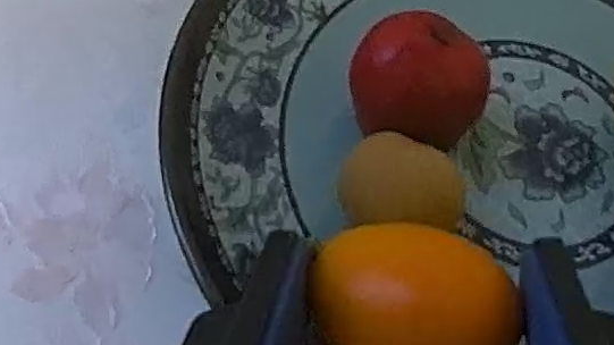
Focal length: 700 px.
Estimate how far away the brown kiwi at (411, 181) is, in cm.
13.8
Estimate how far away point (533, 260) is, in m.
0.112
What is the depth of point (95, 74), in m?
0.164
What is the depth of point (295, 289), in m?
0.105
